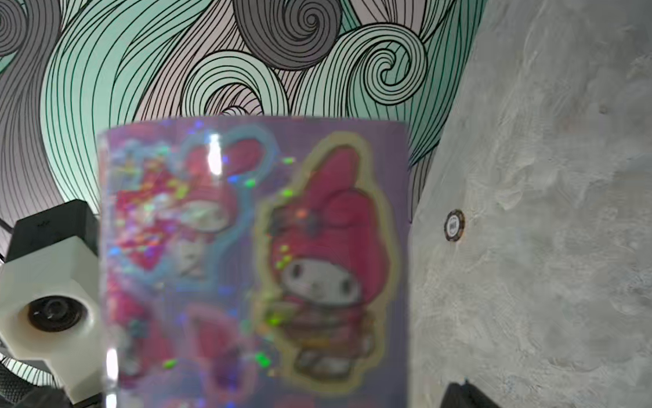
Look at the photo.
Pixel (563,398) sits 14.4 in from the camera.
From the viewpoint of this photo, pixel (521,136) is 17.8 in away.
Out of pixel (636,114) and pixel (170,108), closest to the camera is pixel (636,114).
Along the camera's viewing axis, pixel (68,158) is 23.7 in out.
